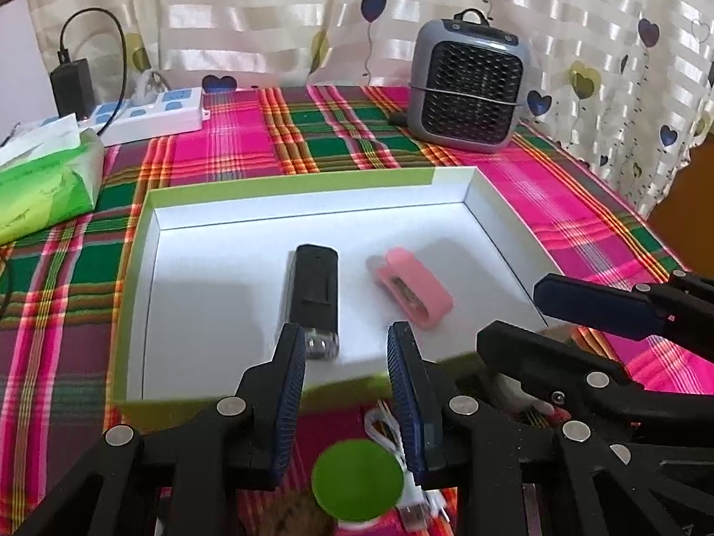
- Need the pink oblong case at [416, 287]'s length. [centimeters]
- 4.9 centimeters, roughly.
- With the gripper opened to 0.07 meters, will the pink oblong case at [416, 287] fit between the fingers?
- Yes
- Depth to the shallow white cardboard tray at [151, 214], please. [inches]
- 8.8 inches.
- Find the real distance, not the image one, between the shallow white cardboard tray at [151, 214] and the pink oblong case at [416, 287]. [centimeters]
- Somewhere around 17.3 centimeters.
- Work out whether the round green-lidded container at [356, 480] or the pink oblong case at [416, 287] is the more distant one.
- The pink oblong case is the more distant one.
